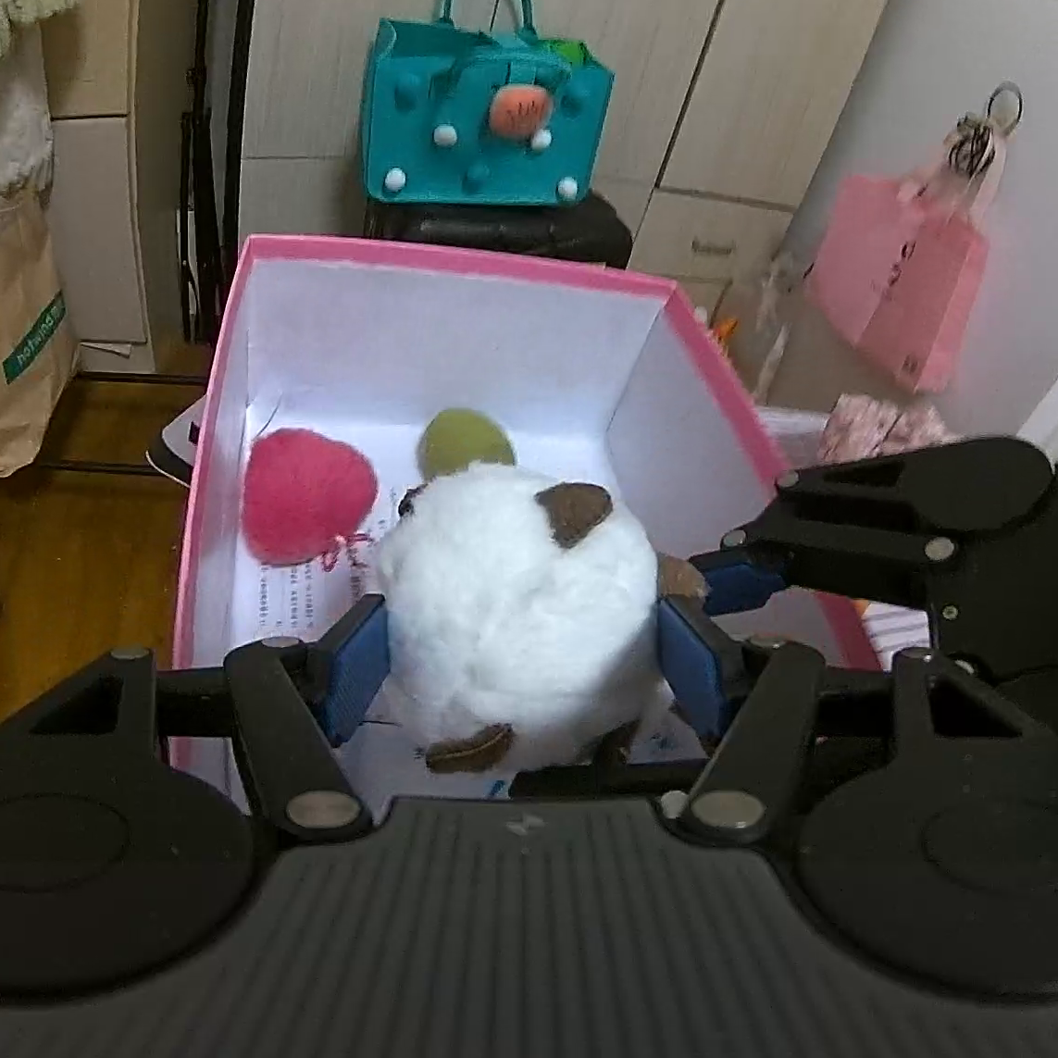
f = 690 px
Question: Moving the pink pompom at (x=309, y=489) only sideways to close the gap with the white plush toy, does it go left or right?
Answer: Right.

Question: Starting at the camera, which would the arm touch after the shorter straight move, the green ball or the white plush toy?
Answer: The white plush toy.

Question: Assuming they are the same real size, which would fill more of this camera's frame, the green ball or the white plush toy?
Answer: The white plush toy.

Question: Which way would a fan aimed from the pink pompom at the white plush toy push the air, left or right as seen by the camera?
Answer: Right.

